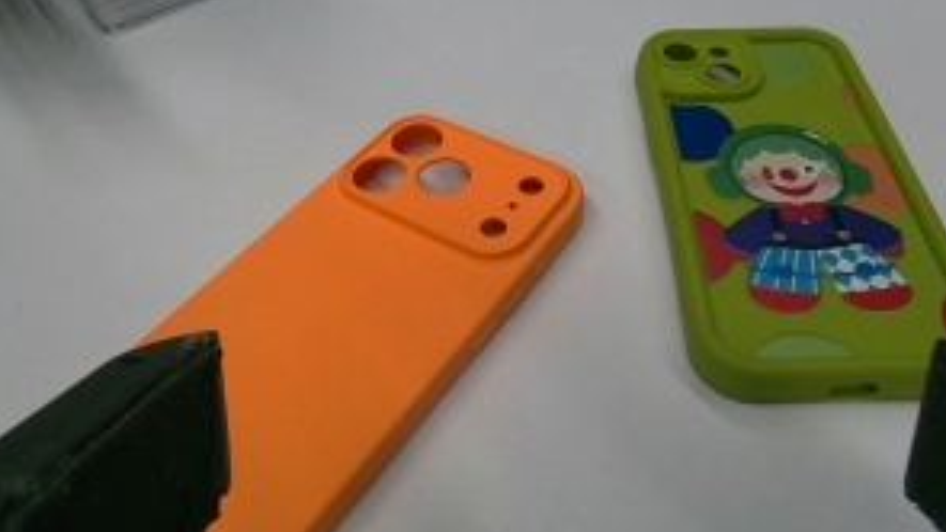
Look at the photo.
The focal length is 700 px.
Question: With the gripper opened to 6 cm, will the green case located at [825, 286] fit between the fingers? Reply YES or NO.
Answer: NO

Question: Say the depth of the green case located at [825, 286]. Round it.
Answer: 18 cm

